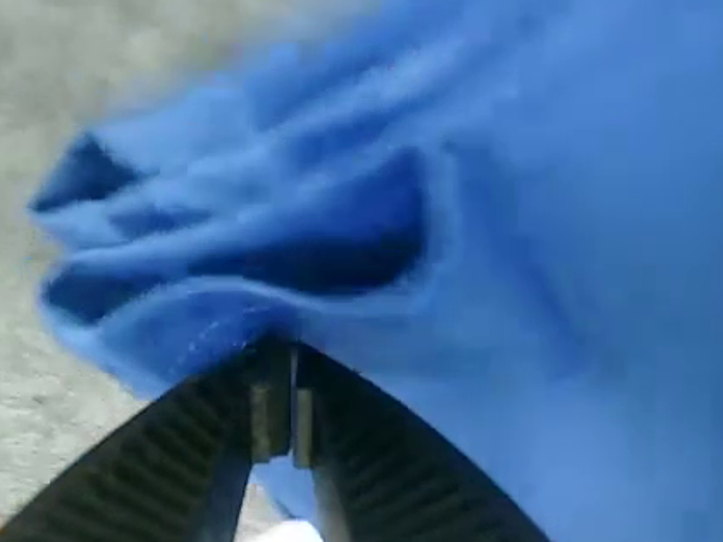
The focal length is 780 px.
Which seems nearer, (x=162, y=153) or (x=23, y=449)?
(x=162, y=153)

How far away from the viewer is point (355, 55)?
123 mm

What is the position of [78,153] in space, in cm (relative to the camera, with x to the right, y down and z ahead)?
(-5.1, -2.1, 13.8)

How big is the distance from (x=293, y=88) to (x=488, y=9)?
0.03 meters

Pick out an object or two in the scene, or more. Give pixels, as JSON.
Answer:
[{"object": "blue shirt", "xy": [601, 167]}]

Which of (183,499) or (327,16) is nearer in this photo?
(183,499)

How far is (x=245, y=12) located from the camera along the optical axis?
12.2 cm

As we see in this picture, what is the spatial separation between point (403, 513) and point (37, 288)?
0.10 m

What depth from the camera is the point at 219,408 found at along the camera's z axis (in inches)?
4.46

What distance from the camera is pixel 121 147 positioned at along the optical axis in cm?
13.5

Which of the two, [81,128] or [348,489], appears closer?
[348,489]

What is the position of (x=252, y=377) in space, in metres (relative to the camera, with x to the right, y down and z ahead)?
(-0.017, 0.017, 0.122)

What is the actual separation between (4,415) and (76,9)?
0.377 ft

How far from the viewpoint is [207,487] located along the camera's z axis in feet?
0.32

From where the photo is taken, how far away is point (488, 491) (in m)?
0.10

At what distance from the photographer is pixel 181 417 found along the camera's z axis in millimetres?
109

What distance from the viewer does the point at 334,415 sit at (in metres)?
0.12

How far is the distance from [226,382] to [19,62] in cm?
6.6
